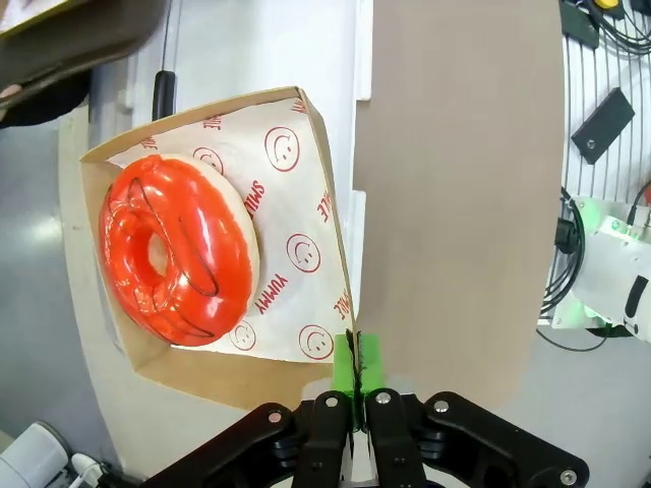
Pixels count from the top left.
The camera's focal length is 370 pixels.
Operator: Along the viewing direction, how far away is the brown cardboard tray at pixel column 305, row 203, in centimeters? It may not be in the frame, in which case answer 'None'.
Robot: 14.4 cm
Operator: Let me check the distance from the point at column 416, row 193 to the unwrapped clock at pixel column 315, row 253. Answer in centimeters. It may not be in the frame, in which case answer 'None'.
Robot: None
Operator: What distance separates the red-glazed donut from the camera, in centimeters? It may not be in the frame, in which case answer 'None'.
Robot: 13.3 cm
